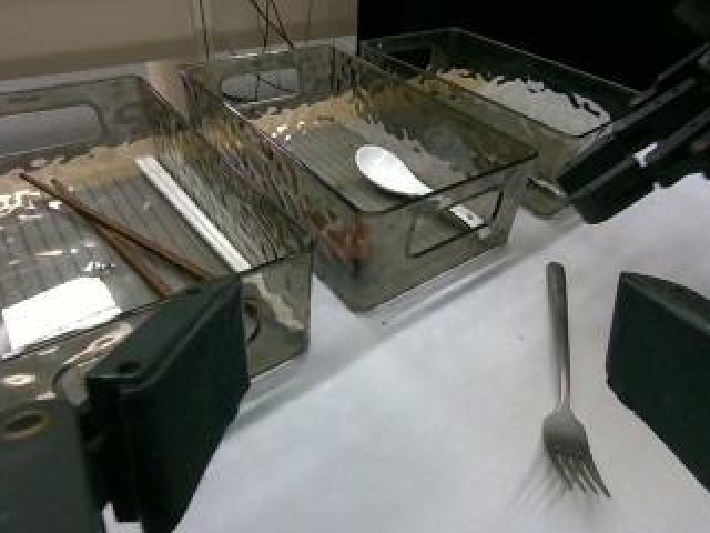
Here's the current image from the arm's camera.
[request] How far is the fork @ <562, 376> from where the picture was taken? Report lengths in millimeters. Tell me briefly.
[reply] Roughly 269 mm.
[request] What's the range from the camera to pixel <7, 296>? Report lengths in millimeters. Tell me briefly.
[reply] Maybe 297 mm.
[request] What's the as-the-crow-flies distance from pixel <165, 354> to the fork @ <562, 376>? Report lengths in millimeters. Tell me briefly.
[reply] About 251 mm, straight-line.
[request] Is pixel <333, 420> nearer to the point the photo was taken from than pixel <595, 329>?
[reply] Yes
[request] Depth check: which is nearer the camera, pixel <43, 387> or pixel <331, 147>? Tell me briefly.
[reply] Closer: pixel <43, 387>
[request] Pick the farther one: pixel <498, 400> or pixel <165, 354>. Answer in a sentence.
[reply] Pixel <498, 400> is more distant.
